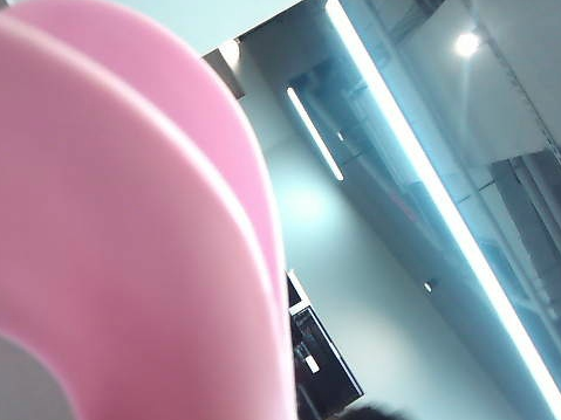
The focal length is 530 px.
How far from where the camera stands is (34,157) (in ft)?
0.22

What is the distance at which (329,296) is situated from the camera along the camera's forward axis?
4879 mm

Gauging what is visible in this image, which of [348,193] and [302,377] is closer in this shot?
[302,377]

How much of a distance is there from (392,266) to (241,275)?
202.93 inches

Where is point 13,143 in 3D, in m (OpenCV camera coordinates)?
(-0.034, -0.008, 0.066)

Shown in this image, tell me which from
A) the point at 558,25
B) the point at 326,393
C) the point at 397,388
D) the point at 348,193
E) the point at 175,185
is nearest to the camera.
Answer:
the point at 175,185

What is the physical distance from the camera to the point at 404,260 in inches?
201.51

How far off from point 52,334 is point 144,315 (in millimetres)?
14

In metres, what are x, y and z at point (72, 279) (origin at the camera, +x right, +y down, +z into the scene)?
(-0.029, 0.009, 0.072)

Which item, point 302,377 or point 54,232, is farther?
point 302,377

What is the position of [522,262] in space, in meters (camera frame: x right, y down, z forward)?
(1.781, 0.387, 4.013)

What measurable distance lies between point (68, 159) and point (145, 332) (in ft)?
0.09

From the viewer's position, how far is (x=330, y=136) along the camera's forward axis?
5.54 meters

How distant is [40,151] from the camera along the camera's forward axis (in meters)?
0.07

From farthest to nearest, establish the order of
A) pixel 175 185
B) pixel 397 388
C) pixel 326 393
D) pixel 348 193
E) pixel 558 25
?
pixel 348 193
pixel 397 388
pixel 326 393
pixel 558 25
pixel 175 185

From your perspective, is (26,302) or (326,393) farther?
(326,393)

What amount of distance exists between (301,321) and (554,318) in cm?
185.4

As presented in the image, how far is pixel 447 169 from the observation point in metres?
4.09

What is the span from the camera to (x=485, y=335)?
187.12 inches

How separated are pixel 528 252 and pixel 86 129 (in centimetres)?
434.0

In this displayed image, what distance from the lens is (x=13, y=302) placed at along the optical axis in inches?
2.90

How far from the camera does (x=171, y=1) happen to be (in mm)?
2146

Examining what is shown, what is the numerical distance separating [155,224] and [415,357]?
16.239ft
